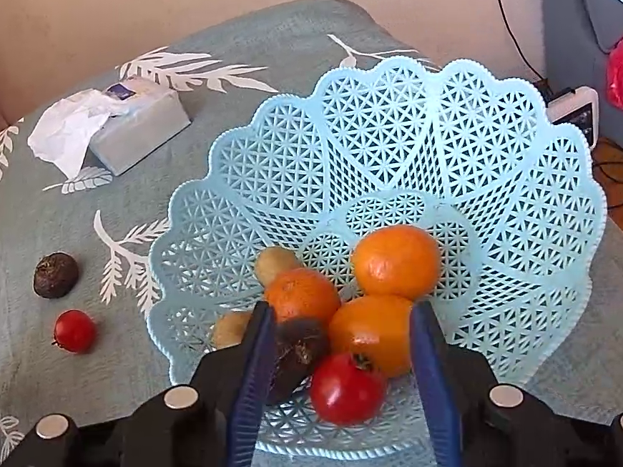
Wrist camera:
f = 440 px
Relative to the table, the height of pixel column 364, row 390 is 3.5cm.
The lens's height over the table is 18.5cm.
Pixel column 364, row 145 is 1.9cm above the table.
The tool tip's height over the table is 7.1cm.
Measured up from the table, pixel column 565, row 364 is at 0.0cm.
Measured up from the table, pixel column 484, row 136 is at 3.2cm.
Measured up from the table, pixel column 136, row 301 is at 0.0cm.
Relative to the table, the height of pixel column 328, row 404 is 3.5cm.
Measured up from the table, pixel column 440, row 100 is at 4.2cm.
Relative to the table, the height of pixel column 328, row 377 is 4.0cm.
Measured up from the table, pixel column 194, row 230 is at 3.2cm.
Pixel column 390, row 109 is 3.5cm above the table.
